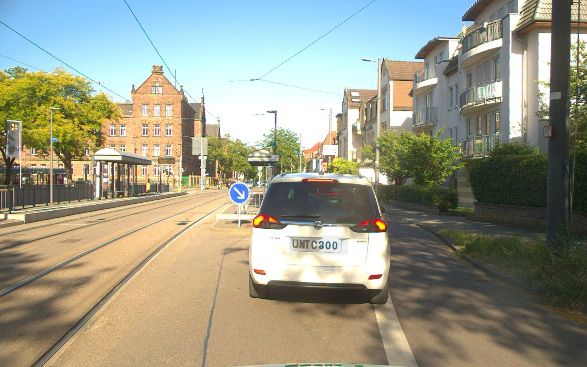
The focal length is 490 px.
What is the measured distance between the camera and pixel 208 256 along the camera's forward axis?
10.0m

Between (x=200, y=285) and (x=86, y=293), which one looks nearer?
(x=86, y=293)

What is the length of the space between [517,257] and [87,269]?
7.65m

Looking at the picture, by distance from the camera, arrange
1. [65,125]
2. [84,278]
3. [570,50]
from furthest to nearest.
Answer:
[65,125] > [570,50] > [84,278]

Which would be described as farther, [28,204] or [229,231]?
[28,204]

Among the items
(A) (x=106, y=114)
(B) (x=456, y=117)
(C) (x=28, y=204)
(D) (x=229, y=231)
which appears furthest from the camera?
(A) (x=106, y=114)

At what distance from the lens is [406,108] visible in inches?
1962

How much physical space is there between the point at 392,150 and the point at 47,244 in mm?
26025

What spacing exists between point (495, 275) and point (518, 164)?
829 centimetres

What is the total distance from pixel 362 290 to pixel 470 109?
2414 centimetres

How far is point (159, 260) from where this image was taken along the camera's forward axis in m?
9.55

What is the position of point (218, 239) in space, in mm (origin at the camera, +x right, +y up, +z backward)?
(-2074, -1469, -12806)

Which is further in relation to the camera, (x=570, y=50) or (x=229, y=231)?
(x=229, y=231)

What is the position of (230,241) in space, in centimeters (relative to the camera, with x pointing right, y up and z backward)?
(-173, -148, -1268)

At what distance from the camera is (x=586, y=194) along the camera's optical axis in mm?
12693

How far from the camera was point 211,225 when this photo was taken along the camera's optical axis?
1663 centimetres

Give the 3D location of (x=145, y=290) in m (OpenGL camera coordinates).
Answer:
(-2.16, -1.48, -6.98)

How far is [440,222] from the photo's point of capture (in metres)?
18.9

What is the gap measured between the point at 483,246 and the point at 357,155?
57011 mm

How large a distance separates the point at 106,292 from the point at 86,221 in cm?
1265

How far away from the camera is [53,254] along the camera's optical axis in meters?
10.2

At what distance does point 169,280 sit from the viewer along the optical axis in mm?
7674

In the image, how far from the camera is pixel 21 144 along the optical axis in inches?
1737
